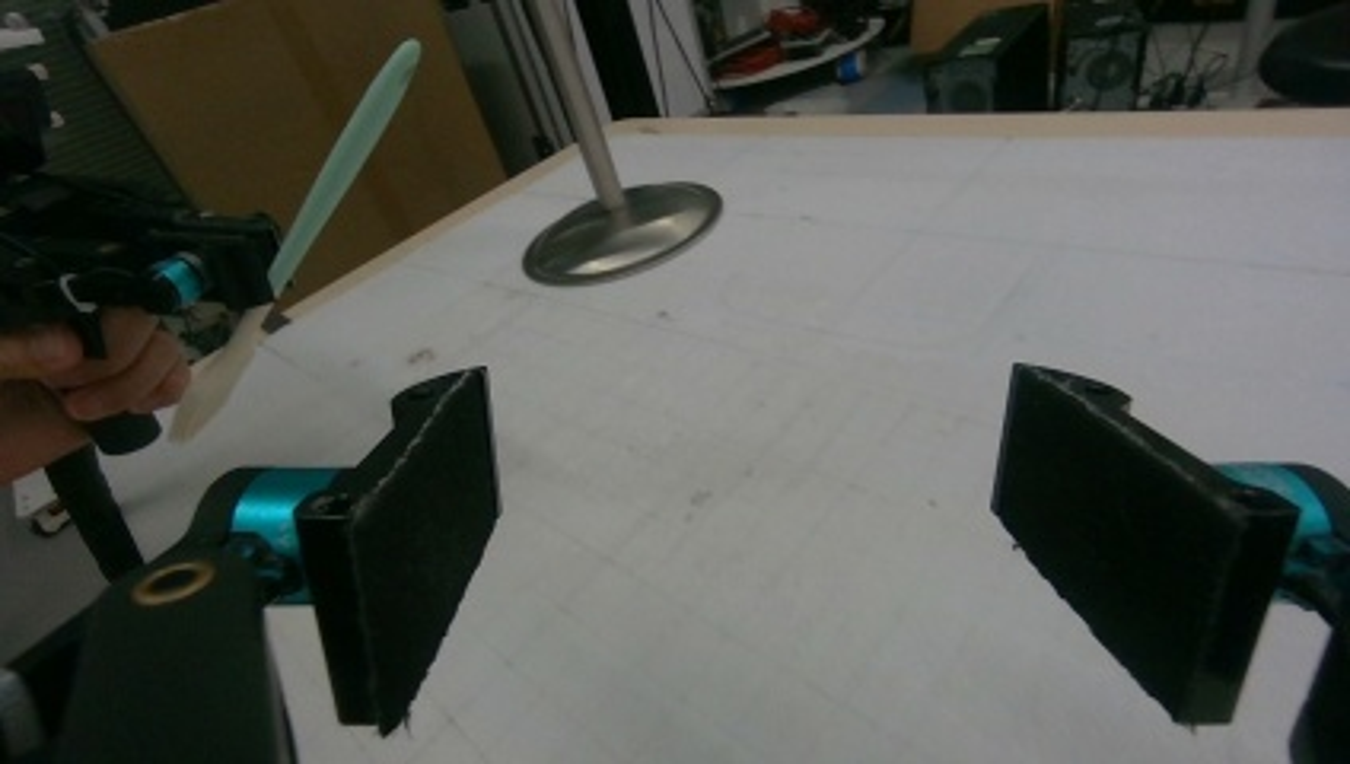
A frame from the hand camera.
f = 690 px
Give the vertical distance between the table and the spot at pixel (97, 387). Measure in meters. ~0.093 meters
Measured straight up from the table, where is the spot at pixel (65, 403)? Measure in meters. ~0.090 meters
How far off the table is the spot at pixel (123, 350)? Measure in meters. ~0.103 meters
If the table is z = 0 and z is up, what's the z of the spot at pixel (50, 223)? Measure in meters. ~0.152 meters
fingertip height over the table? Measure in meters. ~0.117 meters
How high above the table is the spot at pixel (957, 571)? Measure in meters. ~0.000 meters
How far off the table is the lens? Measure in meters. ~0.188 meters
